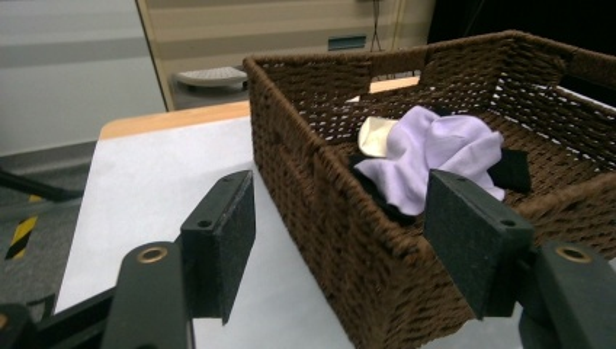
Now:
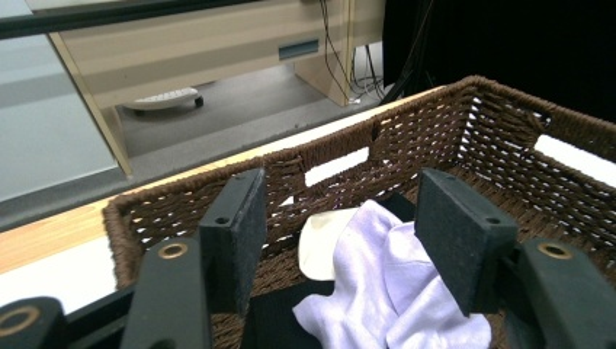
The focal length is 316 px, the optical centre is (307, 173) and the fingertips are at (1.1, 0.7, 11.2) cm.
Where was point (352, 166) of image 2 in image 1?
[405, 86]
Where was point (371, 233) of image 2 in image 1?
[417, 126]
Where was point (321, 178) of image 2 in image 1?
[381, 89]
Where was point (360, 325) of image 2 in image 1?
[408, 166]
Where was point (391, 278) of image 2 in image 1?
[431, 152]
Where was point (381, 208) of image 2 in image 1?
[427, 110]
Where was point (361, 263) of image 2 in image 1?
[408, 144]
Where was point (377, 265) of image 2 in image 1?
[419, 148]
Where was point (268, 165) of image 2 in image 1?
[347, 61]
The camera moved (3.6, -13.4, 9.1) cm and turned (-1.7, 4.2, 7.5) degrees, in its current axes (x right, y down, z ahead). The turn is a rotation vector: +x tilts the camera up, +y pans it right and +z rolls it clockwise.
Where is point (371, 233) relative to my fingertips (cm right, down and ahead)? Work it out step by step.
Same point in image 1: (417, 126)
Lens distortion: small
With the camera's turn undone = (417, 126) rotated by (1.7, -4.2, -7.5) degrees = (385, 105)
Parallax in y = 105 - 233 = -128 px
Pixels from centre = 105 - 173 = -68 px
Depth = (focal length * move down - pixels from centre * move ahead) / parallax = (316 * (-13.4) - (-68) * 9.1) / (-128) = (-4234.4 - (-618.8)) / (-128) = -3615.6 / (-128) = 28.2 cm
Right of the camera = (x - centre x) * depth / focal length = (371 - 307) * 28.2 / 316 = 5.7 cm
Down from the camera = (y - centre y) * depth / focal length = (233 - 173) * 28.2 / 316 = 5.4 cm
Offset = (right, down, depth) - fingertips = (5.7, 5.4, 28.2) - (1.1, 0.7, 11.2) = (4.6, 4.7, 17.0) cm
Is that point where the fingertips would close? no
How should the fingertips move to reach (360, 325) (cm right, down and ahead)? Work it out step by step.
Same point in image 1: (408, 166)
Lens distortion: small
With the camera's turn undone = (408, 166) rotated by (1.7, -4.2, -7.5) degrees = (381, 145)
Parallax in y = 145 - 325 = -180 px
Pixels from centre = 145 - 173 = -28 px
Depth = (focal length * move down - pixels from centre * move ahead) / parallax = (316 * (-13.4) - (-28) * 9.1) / (-180) = (-4234.4 - (-254.8)) / (-180) = -3979.6 / (-180) = 22.1 cm
Right of the camera = (x - centre x) * depth / focal length = (360 - 307) * 22.1 / 316 = 3.7 cm
Down from the camera = (y - centre y) * depth / focal length = (325 - 173) * 22.1 / 316 = 10.6 cm
Offset = (right, down, depth) - fingertips = (3.7, 10.6, 22.1) - (1.1, 0.7, 11.2) = (2.6, 9.9, 10.9) cm
Is that point where the fingertips would close? no
